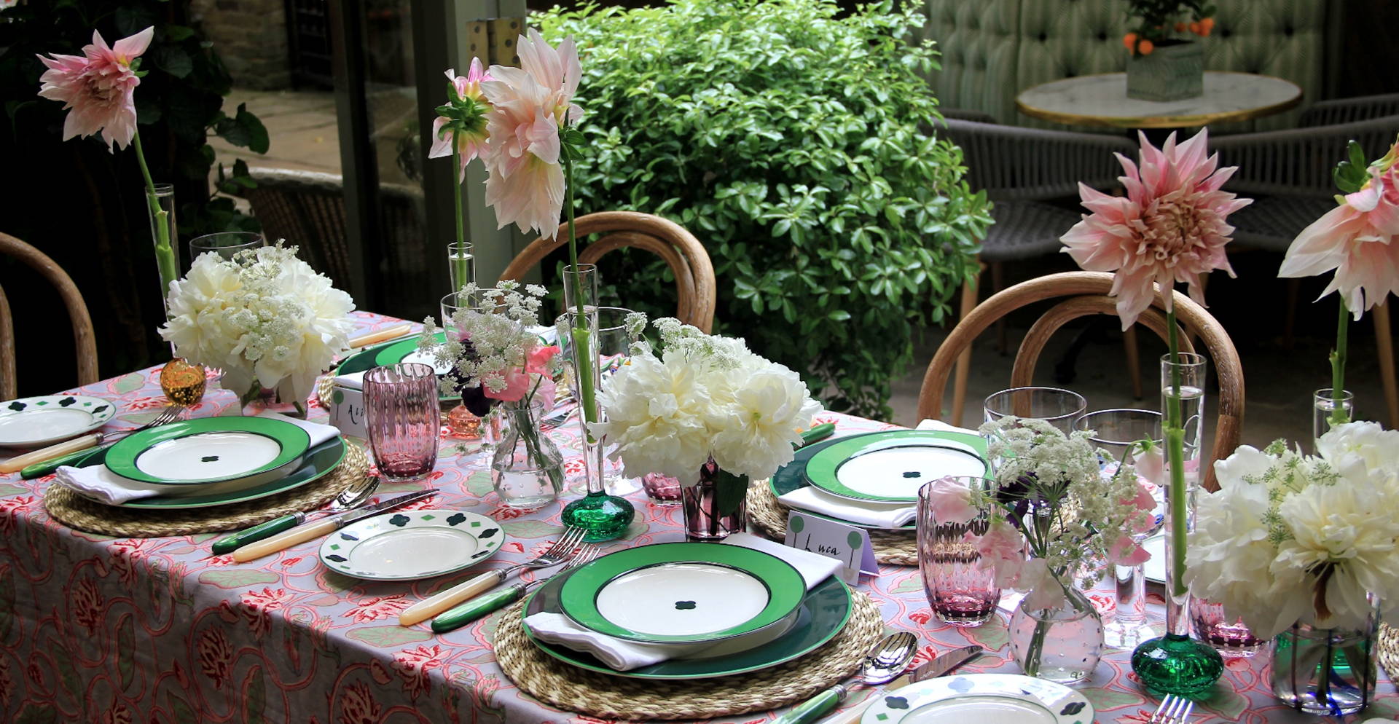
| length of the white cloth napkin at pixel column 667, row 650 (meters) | 0.28 |
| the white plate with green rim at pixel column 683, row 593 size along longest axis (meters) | 0.23 |
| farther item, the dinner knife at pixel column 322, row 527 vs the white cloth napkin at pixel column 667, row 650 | dinner knife |
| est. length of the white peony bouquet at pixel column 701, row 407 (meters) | 0.21 |
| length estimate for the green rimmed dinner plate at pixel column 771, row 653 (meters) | 0.29 |
